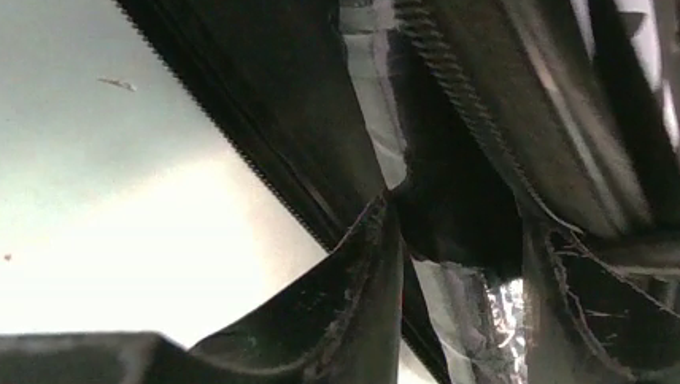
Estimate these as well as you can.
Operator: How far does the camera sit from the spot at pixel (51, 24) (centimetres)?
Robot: Close to 14 centimetres.
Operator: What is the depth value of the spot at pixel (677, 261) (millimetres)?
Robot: 107 millimetres.
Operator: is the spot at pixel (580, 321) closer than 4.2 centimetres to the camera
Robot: No.
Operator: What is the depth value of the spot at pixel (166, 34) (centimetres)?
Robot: 15 centimetres.
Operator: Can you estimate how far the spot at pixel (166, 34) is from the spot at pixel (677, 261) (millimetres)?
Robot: roughly 111 millimetres
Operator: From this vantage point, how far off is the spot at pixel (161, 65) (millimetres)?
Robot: It's roughly 151 millimetres from the lens.
